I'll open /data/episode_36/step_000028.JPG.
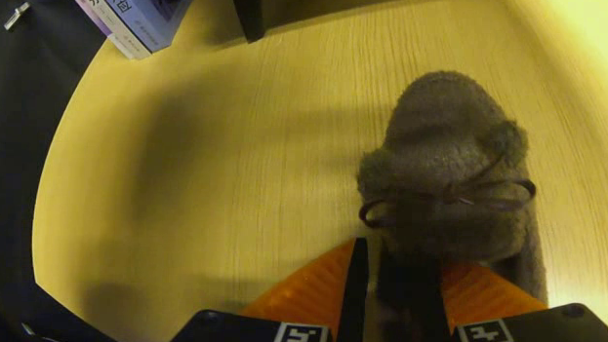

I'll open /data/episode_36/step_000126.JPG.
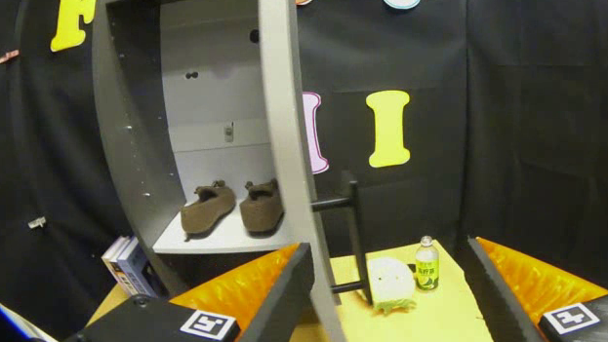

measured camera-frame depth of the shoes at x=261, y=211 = 63.4 centimeters
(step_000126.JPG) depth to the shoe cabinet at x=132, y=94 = 60.1 centimeters
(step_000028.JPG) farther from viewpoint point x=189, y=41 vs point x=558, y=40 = Point x=189, y=41
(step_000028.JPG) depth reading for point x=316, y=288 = 11.4 centimeters
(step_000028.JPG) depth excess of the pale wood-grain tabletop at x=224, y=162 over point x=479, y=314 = 18.7 centimeters
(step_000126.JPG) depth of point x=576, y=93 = 58.5 centimeters
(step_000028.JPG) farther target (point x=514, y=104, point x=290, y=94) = Point x=290, y=94
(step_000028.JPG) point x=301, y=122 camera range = 25.6 centimeters
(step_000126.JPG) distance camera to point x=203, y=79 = 76.2 centimeters
